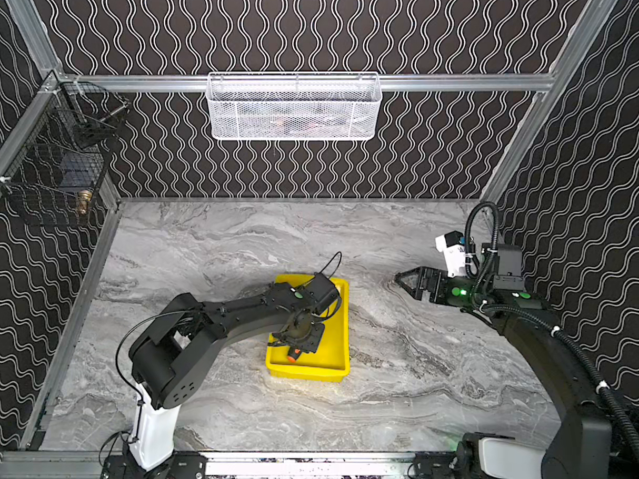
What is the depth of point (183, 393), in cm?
51.4
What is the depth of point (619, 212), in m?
0.764
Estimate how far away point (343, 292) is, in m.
0.950
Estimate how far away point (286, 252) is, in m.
1.105
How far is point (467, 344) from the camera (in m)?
0.934
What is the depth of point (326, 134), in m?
0.926
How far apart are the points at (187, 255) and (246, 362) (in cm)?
36.0
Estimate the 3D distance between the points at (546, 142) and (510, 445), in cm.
77.2
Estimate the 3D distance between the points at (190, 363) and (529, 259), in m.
0.986
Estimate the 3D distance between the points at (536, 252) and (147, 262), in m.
1.043
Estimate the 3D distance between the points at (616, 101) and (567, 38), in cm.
20.4
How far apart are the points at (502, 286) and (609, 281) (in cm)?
32.2
